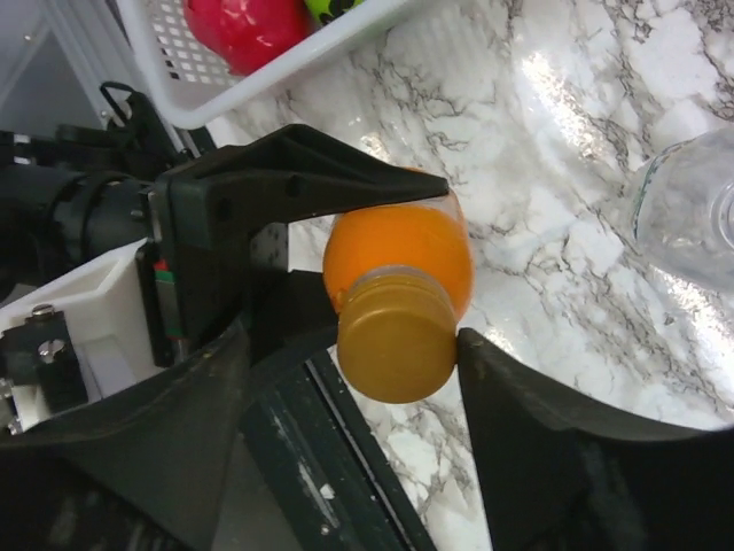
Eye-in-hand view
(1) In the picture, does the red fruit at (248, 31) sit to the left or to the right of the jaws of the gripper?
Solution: left
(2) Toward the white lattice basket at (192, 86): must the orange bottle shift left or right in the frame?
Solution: left
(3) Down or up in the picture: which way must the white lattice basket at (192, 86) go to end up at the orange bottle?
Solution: down
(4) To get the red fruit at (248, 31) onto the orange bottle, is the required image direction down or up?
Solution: down
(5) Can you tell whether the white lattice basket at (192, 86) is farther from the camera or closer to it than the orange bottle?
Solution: farther
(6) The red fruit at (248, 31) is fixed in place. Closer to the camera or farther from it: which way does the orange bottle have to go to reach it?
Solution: farther
